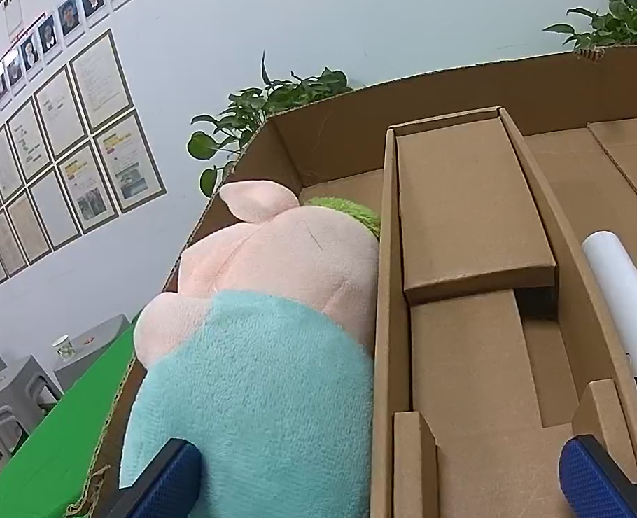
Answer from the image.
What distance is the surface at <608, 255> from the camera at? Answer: 0.167 metres
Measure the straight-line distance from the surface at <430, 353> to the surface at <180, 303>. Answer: 0.096 metres
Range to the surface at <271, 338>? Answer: 0.125 metres
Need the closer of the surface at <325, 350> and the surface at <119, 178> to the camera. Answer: the surface at <325, 350>
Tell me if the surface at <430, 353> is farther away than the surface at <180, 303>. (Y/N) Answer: Y
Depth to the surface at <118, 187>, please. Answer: 1.458 metres
